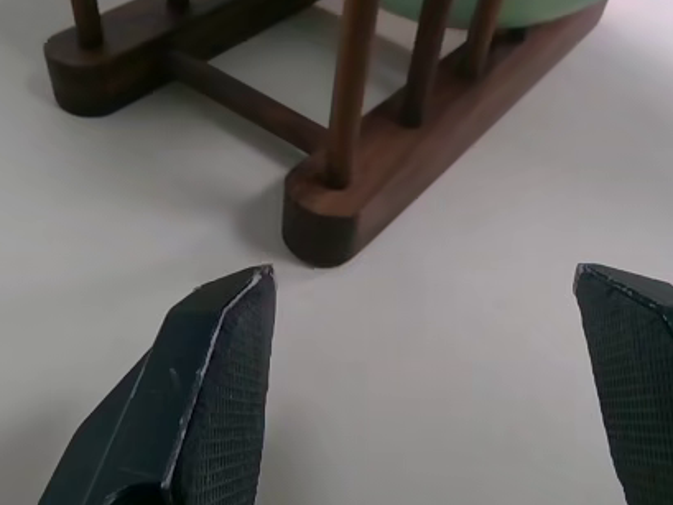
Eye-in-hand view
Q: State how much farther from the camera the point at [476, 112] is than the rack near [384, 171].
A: 35 millimeters
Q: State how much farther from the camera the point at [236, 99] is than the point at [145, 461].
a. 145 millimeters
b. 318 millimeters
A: a
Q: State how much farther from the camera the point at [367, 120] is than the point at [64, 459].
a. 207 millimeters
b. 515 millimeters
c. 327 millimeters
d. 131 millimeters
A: d
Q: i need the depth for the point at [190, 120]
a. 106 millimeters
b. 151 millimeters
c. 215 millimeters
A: c
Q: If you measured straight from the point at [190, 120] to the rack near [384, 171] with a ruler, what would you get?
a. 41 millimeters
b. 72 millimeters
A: b
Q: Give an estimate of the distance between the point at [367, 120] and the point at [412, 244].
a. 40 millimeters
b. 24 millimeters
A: a
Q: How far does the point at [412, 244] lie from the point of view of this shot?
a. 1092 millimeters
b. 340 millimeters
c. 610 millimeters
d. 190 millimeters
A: d
